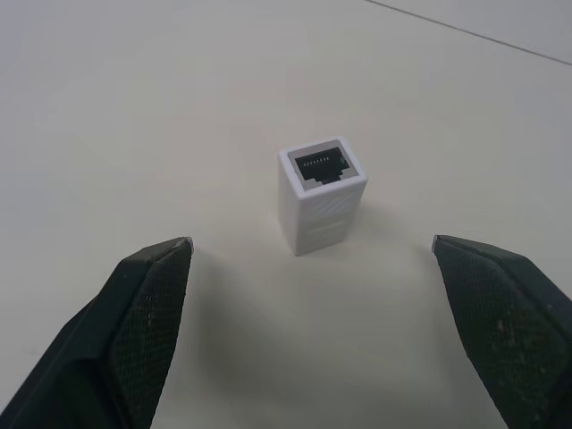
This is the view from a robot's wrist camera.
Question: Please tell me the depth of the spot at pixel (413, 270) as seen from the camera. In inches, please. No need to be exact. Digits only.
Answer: 4

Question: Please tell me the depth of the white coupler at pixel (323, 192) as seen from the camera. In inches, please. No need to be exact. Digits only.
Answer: 4

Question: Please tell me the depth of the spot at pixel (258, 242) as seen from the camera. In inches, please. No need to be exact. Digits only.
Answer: 5

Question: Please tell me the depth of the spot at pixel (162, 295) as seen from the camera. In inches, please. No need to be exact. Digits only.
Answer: 3

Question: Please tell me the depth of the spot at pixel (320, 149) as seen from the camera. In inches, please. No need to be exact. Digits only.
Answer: 4

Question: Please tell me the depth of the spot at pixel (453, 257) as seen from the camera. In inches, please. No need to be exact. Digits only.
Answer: 4

